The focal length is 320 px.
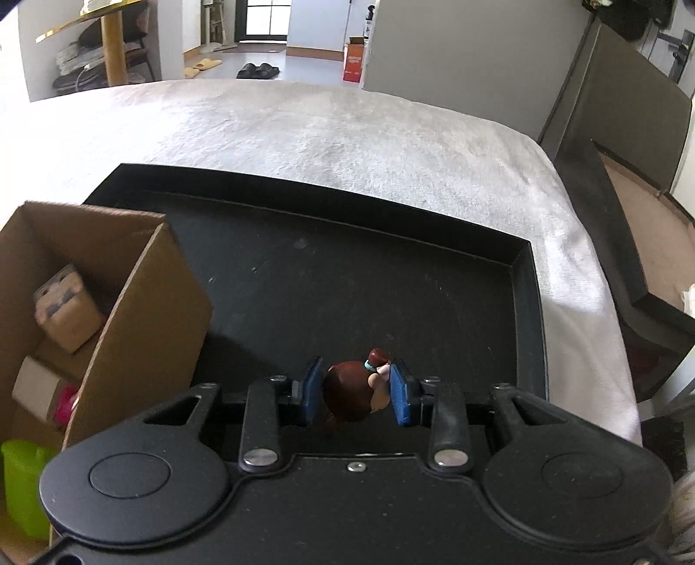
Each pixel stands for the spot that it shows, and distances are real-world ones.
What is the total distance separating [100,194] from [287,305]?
21.7cm

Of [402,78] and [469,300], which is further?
[402,78]

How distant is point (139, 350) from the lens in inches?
4.29

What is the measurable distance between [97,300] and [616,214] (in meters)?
0.598

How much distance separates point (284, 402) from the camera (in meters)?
0.090

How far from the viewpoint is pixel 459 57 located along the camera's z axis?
106.3 centimetres

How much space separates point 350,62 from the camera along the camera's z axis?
1.644m

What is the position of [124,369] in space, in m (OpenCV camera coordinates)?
(-0.090, 0.033, 0.099)

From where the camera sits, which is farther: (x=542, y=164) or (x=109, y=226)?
(x=542, y=164)

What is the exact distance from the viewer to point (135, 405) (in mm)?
105

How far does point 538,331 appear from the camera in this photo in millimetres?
194

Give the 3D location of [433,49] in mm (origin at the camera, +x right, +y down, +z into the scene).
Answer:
(320, -970, 1058)

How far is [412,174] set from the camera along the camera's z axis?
1.162ft

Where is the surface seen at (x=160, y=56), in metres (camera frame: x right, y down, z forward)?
(-0.986, -1.142, 1.097)

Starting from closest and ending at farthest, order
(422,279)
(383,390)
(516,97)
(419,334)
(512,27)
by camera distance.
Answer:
1. (383,390)
2. (419,334)
3. (422,279)
4. (512,27)
5. (516,97)

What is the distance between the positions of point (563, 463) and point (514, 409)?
26 mm

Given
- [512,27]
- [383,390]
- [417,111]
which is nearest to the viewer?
[383,390]

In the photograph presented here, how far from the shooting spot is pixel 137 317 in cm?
10.7

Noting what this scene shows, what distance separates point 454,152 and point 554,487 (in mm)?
428

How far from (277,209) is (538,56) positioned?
1.428 m

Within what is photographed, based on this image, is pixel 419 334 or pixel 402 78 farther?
pixel 402 78

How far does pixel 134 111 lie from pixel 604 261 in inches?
31.07

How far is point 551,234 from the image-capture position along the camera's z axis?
12.44 inches
